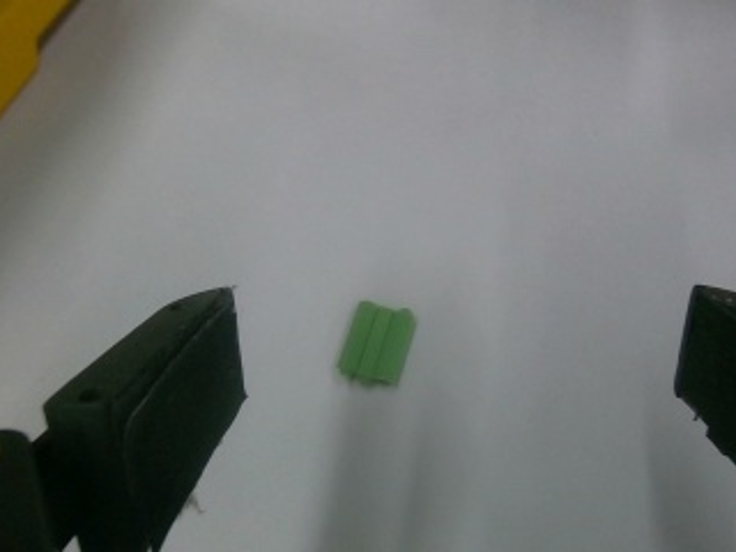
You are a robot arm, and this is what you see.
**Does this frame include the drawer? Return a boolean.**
False

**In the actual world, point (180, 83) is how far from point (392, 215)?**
11.7 cm.

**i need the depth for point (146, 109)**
21.8 cm.

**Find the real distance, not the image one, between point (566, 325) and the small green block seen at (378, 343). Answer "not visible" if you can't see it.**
6.3 cm.

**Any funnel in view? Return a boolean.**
False

